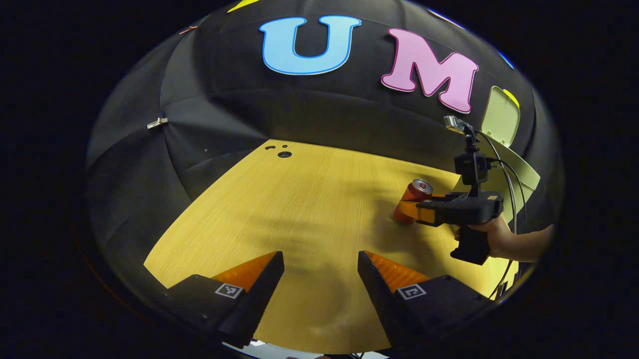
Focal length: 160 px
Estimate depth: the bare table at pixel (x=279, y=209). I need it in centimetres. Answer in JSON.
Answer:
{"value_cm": 36.7}
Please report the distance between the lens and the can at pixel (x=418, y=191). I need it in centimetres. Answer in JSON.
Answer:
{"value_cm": 25.9}
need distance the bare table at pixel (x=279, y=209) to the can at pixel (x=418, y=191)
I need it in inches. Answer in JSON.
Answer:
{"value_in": 12.0}
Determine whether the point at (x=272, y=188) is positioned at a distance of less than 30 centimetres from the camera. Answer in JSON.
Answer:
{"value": false}
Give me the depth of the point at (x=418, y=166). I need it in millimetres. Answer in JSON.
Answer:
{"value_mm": 561}
